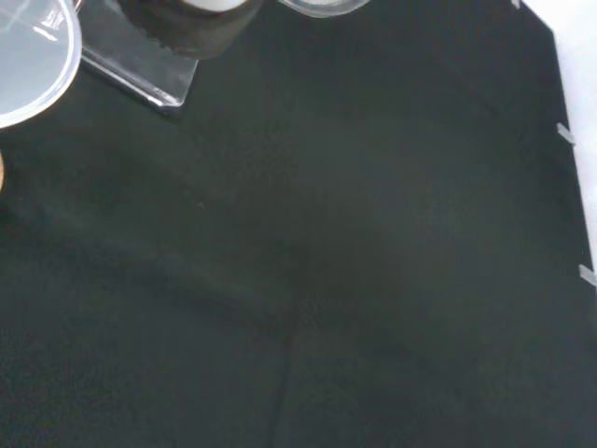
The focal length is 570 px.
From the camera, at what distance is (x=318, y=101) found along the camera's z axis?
0.563 m

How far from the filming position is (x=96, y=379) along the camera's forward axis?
0.337m

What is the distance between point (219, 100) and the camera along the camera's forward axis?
0.479m

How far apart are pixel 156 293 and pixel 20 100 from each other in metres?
0.188

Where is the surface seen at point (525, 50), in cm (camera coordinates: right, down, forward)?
(37.3, -29.0, 95.5)

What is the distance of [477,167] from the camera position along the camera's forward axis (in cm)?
71.4

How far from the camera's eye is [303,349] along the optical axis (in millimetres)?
441

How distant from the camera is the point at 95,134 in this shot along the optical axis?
1.293ft

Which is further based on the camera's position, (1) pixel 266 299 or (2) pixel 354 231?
(2) pixel 354 231

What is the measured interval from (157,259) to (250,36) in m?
0.250

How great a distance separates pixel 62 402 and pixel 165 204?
0.487 ft

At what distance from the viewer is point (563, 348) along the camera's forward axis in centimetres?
68.7

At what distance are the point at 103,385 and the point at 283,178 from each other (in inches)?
9.01

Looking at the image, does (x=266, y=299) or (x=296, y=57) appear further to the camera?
(x=296, y=57)

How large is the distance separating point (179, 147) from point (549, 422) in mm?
482

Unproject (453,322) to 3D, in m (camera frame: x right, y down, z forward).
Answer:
(0.152, 0.098, 0.572)

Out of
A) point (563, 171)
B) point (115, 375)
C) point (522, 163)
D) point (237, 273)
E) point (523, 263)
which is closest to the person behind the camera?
point (115, 375)

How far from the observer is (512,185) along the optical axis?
75.7cm

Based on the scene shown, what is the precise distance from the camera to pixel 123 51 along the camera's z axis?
43.2 centimetres

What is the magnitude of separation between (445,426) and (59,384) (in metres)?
0.335

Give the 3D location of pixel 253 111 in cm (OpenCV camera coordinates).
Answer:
(-4.2, -10.0, 49.9)

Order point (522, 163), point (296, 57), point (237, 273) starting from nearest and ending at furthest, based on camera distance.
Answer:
point (237, 273) < point (296, 57) < point (522, 163)

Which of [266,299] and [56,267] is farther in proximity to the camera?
[266,299]
